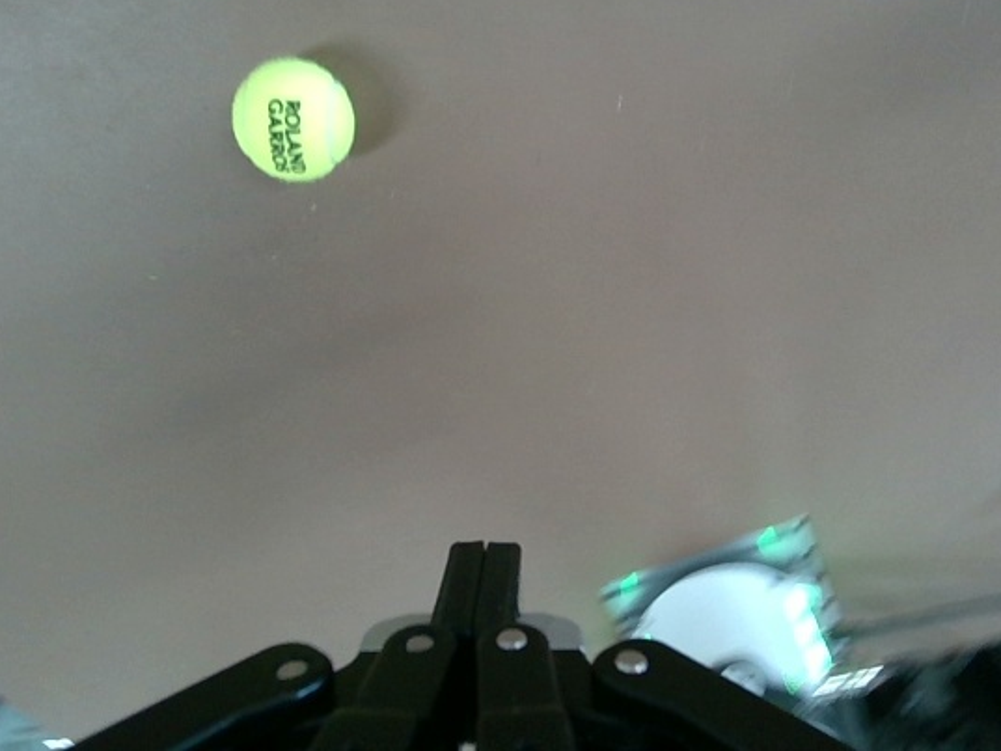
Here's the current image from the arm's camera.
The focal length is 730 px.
Question: Before I do anything, I need to know how wide the ball is.
Answer: About 6.7 centimetres

